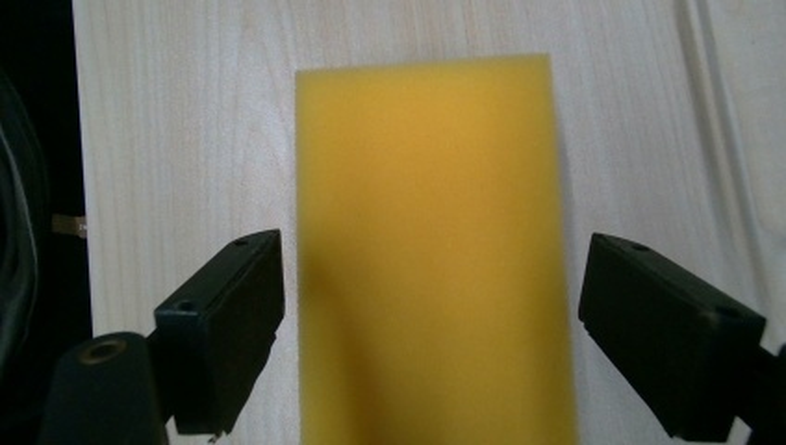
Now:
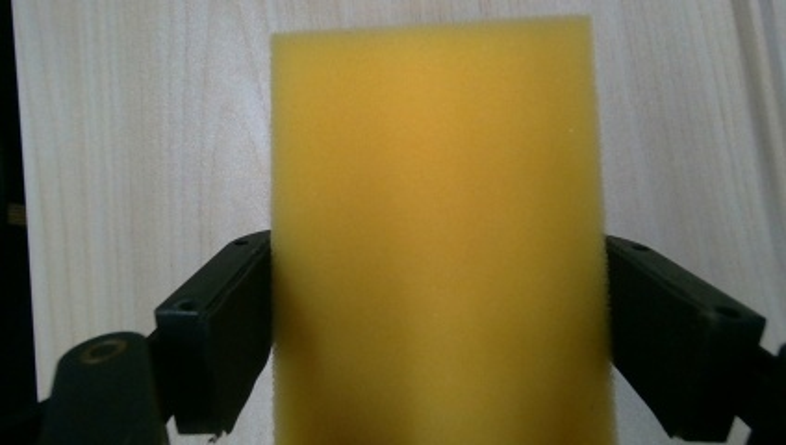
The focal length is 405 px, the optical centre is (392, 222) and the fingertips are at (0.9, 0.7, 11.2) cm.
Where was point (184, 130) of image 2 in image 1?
[218, 148]
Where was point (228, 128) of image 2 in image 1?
[255, 145]
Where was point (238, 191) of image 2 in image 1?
[263, 199]
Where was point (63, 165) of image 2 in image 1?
[117, 178]
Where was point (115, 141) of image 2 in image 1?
[160, 157]
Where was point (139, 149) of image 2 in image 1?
[180, 163]
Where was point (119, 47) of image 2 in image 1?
[163, 78]
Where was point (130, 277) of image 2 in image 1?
[173, 272]
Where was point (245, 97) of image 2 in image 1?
[269, 119]
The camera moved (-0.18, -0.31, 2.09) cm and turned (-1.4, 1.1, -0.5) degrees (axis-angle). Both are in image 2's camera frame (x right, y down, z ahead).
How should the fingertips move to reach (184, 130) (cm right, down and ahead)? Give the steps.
Same point in image 1: (218, 148)
Lens distortion: small
Without the rotation = (218, 148) rotated by (1.4, -1.1, 0.5) degrees = (209, 135)
Shift in x = 209 − 184 = 25 px
Pixels from centre = 209 − 392 = -183 px
Depth = (focal length × move right − pixels from centre × move ahead) ÷ shift = (405 × (-0.18) − (-183) × 2.09) ÷ 25 = (-72.9 − (-382.47)) ÷ 25 = 309.57 ÷ 25 = 12.4 cm
Right of the camera = (x − centre x) × depth ÷ focal length = (184 − 392) × 12.4 ÷ 405 = -6.4 cm
Down from the camera = (y − centre y) × depth ÷ focal length = (130 − 222) × 12.4 ÷ 405 = -2.8 cm
Offset = (right, down, depth) − fingertips = (-6.4, -2.8, 12.4) − (0.9, 0.7, 11.2) = (-7.3, -3.5, 1.2) cm
Would closing now pinch that exact spot? no
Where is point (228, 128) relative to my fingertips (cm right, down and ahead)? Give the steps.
Same point in image 1: (255, 145)
Lens distortion: small
Without the rotation = (255, 145) rotated by (1.4, -1.1, 0.5) degrees = (246, 133)
Shift in x = 246 − 228 = 18 px
Pixels from centre = 246 − 392 = -146 px
Depth = (focal length × move right − pixels from centre × move ahead) ÷ shift = (405 × (-0.18) − (-146) × 2.09) ÷ 18 = (-72.9 − (-305.14)) ÷ 18 = 232.24 ÷ 18 = 12.9 cm
Right of the camera = (x − centre x) × depth ÷ focal length = (228 − 392) × 12.9 ÷ 405 = -5.2 cm
Down from the camera = (y − centre y) × depth ÷ focal length = (128 − 222) × 12.9 ÷ 405 = -3.0 cm
Offset = (right, down, depth) − fingertips = (-5.2, -3.0, 12.9) − (0.9, 0.7, 11.2) = (-6.1, -3.7, 1.7) cm
Would closing now pinch that exact spot? no
